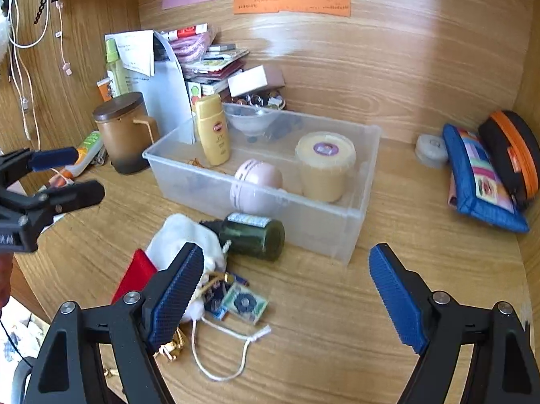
Checking: how far is the dark green bottle from my camera right now? Measure in cm. Answer: 21.3 cm
Any idea how wide the dark green bottle is? Measure in cm. Answer: 3.8 cm
